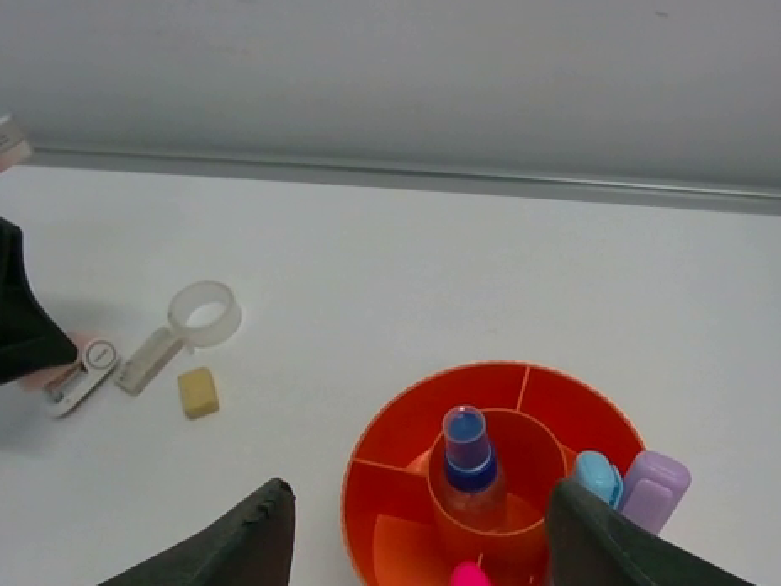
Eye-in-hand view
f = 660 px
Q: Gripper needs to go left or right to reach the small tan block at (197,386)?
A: From what I can see, left.
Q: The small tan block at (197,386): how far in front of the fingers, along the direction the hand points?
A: 0.229 meters more.
